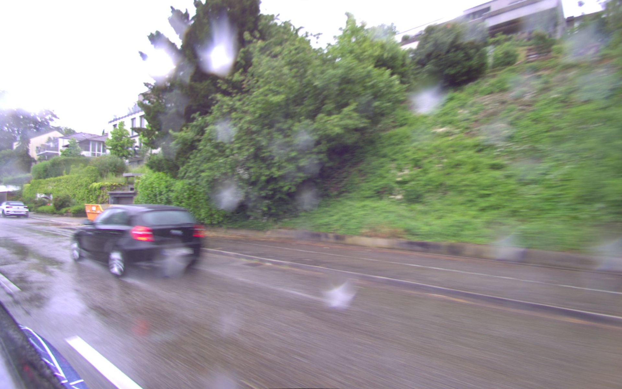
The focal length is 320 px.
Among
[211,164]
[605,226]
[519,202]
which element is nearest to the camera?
[605,226]

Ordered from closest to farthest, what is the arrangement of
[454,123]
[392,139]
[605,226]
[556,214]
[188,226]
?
[188,226] < [605,226] < [556,214] < [454,123] < [392,139]

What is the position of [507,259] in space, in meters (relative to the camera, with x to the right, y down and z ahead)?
(4.59, 1.46, 7.38)

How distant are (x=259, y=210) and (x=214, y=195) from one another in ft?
6.50

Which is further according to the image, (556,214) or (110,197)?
(110,197)

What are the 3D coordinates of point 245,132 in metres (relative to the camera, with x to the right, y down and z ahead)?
(-2.14, -2.09, 11.44)

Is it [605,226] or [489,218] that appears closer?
[605,226]

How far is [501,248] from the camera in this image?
24.5 ft

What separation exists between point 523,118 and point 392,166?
5.30 m

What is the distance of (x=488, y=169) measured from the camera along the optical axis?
11.2 meters

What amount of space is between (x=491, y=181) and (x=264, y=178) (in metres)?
7.53

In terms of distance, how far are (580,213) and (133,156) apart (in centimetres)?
4392

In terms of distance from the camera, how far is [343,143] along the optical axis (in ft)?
39.9

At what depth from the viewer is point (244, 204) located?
13.0 metres

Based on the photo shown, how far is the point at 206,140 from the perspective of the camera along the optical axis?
42.5 feet

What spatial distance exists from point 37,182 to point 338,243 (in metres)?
50.2

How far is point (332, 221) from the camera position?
11.2 meters

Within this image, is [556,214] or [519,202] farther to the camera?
[519,202]

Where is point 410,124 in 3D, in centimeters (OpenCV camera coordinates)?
(528, -340, 1637)

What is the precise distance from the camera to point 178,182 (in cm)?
1642

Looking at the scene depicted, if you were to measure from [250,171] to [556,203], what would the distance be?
9168 millimetres

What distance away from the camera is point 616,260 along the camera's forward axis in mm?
6172

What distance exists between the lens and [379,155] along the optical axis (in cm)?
1522
